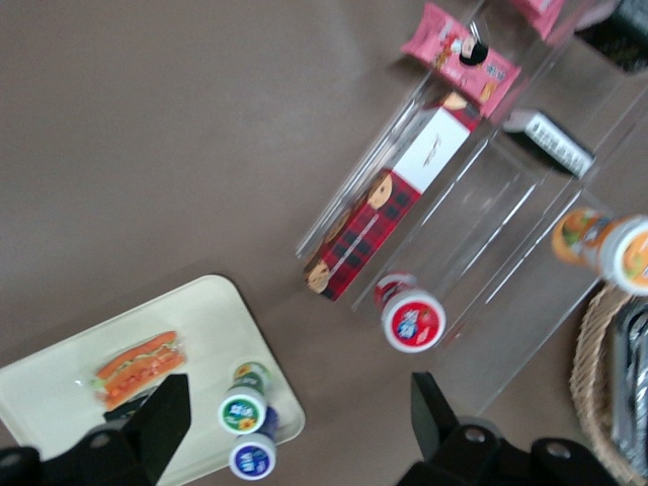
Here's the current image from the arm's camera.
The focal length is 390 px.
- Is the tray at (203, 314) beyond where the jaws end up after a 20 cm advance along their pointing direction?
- yes
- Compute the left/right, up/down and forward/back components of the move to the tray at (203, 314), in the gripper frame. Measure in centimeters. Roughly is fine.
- 16 cm left; 9 cm down; 36 cm forward
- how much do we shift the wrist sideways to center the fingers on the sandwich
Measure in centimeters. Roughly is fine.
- 22 cm left
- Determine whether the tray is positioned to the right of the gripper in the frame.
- no
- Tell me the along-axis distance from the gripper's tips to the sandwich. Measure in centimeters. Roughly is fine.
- 30 cm
